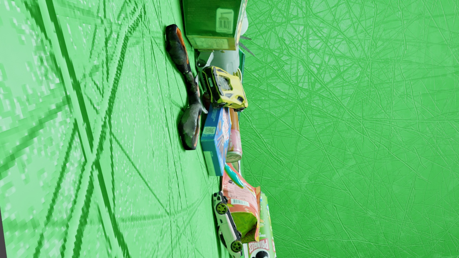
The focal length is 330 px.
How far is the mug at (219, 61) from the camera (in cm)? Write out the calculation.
Opposite edges: (195, 66), (240, 62)
True size across the view ≈ 8.9 cm
Size in pixels = √((240 − 195)² + (66 − 62)²) = 45 px
Distance from the camera = focal length × true size ÷ size in pixels = 330 × 8.9 ÷ 45 = 65.3 cm
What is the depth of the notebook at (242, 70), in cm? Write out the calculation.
Opposite edges: (241, 49), (239, 119)
True size across the view ≈ 18.8 cm
Size in pixels = √((241 − 239)² + (119 − 49)²) = 70 px
Distance from the camera = focal length × true size ÷ size in pixels = 330 × 18.8 ÷ 70 = 88.6 cm
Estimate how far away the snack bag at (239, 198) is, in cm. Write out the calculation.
Opposite edges: (227, 163), (258, 241)
True size across the view ≈ 18.8 cm
Size in pixels = √((258 − 227)² + (241 − 163)²) = 84 px
Distance from the camera = focal length × true size ÷ size in pixels = 330 × 18.8 ÷ 84 = 73.9 cm
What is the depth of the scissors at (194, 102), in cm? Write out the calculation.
Opposite edges: (174, 24), (194, 149)
True size across the view ≈ 17.6 cm
Size in pixels = √((194 − 174)² + (149 − 24)²) = 127 px
Distance from the camera = focal length × true size ÷ size in pixels = 330 × 17.6 ÷ 127 = 45.7 cm
